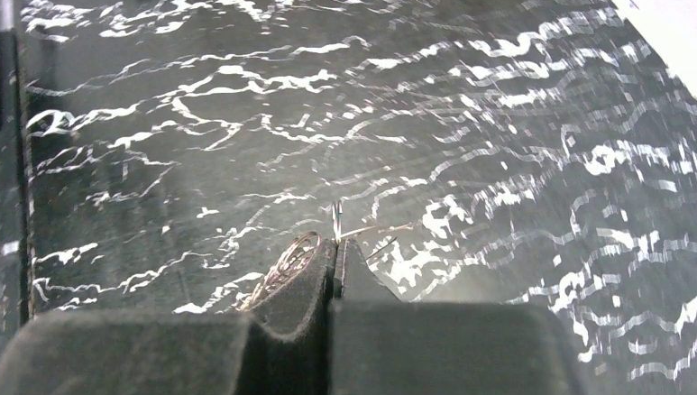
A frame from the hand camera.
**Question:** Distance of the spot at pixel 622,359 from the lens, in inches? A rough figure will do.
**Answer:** 12

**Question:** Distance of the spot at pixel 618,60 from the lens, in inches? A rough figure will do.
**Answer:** 19

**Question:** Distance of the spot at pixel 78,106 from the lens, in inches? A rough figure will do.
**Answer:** 14

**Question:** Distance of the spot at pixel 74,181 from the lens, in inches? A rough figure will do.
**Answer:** 13

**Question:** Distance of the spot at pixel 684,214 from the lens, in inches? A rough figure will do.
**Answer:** 15

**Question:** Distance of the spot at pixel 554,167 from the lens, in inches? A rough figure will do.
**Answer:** 15

